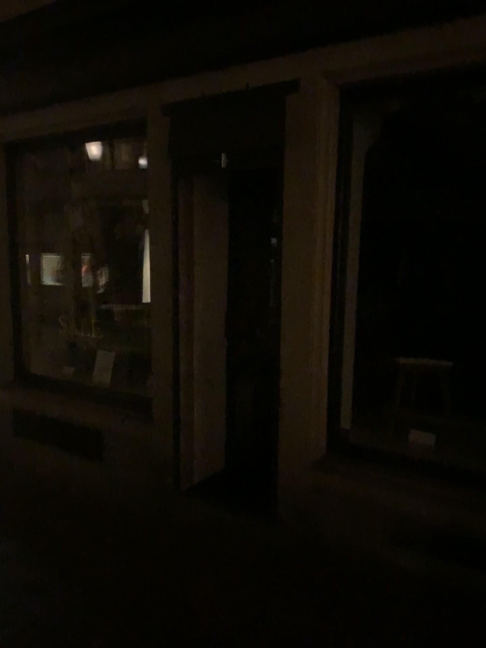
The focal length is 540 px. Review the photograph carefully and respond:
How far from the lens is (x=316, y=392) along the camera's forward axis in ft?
9.89

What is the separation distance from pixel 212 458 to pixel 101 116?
99.4 inches

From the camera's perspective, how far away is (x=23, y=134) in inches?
163

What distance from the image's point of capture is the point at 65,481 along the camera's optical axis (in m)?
3.99

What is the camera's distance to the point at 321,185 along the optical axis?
284 centimetres

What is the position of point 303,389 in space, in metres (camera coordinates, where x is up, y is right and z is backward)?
(-0.41, 0.35, -3.03)

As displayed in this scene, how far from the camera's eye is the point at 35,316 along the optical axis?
478 centimetres

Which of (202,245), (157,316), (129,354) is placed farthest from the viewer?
(129,354)

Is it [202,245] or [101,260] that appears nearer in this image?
[202,245]

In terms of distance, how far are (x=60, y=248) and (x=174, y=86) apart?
1.99 meters

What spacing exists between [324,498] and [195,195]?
2.08 meters

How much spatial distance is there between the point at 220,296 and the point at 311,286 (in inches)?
41.4

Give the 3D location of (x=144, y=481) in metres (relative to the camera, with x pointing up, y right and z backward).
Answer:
(-1.15, -0.68, -3.78)

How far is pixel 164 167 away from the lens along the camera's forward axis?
331 cm

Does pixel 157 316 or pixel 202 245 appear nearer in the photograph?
pixel 157 316

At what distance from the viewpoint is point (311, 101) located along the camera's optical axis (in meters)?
2.78

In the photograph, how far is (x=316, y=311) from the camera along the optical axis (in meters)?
2.93

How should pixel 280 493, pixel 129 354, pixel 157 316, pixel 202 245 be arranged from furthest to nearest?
pixel 129 354, pixel 202 245, pixel 157 316, pixel 280 493

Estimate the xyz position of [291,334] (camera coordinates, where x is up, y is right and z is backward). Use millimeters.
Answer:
(-97, 276, -3023)

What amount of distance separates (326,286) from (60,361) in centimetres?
281

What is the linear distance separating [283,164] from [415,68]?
31.0 inches

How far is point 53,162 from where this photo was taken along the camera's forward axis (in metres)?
4.42
